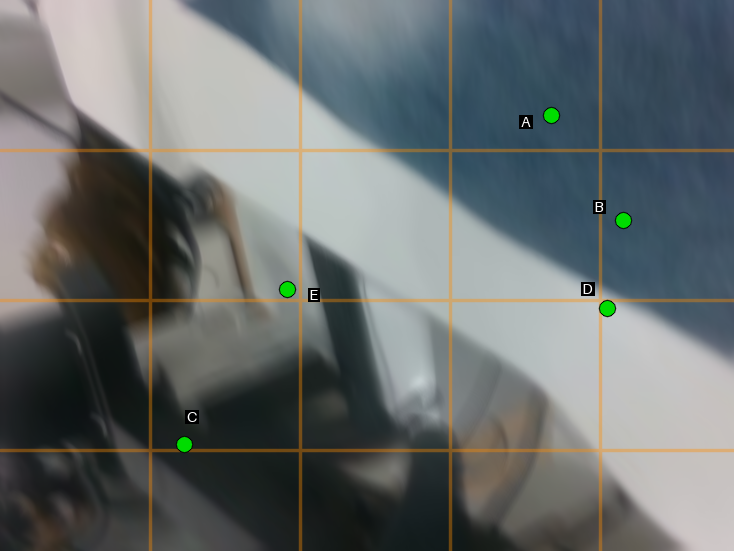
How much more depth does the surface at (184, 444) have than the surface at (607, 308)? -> 24.9 cm
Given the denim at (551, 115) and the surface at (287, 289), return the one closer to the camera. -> The denim at (551, 115)
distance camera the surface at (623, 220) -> 16.8 cm
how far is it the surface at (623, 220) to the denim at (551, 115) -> 3.2 cm
